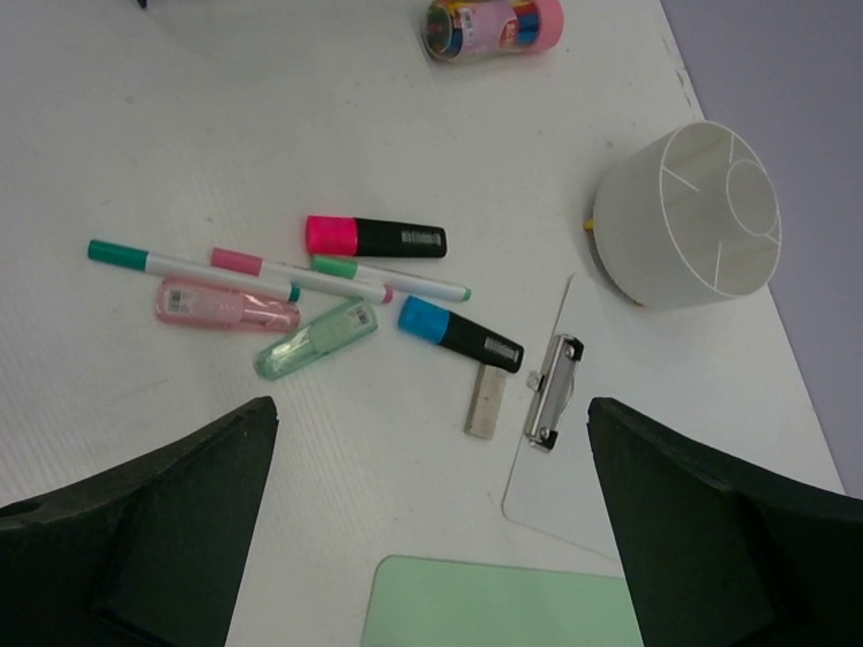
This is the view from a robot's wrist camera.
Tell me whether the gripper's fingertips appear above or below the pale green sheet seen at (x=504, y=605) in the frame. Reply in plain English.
In the frame, the gripper's fingertips are above the pale green sheet seen at (x=504, y=605).
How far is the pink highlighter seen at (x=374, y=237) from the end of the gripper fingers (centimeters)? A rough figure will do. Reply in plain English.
The pink highlighter seen at (x=374, y=237) is located 24 cm from the end effector's fingertips.
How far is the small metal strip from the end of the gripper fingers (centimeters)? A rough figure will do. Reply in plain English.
The small metal strip is located 26 cm from the end effector's fingertips.
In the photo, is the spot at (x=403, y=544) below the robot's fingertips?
Yes.
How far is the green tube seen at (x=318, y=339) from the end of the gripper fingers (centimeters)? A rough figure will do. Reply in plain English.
The green tube seen at (x=318, y=339) is located 21 cm from the end effector's fingertips.
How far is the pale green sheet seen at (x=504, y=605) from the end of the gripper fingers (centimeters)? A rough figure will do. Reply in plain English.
The pale green sheet is located 31 cm from the end effector's fingertips.
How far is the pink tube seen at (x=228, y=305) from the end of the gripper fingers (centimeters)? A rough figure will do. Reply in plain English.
The pink tube seen at (x=228, y=305) is located 22 cm from the end effector's fingertips.
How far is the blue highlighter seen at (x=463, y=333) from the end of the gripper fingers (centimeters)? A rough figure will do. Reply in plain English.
The blue highlighter seen at (x=463, y=333) is located 24 cm from the end effector's fingertips.
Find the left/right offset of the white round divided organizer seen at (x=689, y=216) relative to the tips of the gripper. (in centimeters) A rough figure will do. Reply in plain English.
Measured left/right from the fingertips, the white round divided organizer sits 20 cm to the right.
